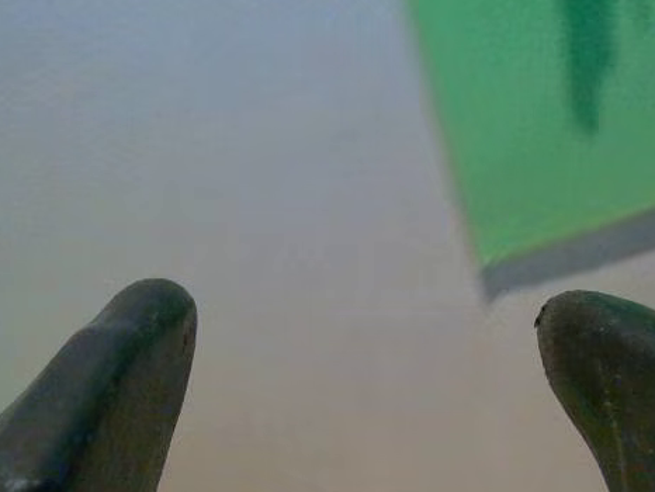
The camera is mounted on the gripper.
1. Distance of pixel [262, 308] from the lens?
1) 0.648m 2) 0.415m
2
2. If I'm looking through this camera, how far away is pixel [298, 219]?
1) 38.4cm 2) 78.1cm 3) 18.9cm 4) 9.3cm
1
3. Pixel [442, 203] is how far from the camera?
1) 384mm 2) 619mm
1
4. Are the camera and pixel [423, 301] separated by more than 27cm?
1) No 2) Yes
2
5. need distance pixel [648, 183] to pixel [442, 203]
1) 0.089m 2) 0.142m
2
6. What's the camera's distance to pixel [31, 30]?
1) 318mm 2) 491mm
1
